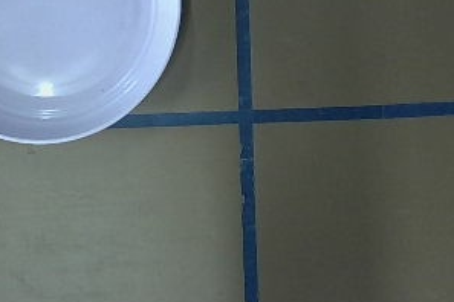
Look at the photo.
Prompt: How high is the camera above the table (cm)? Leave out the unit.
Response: 51.2

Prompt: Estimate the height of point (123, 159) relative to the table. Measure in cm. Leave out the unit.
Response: 0.0

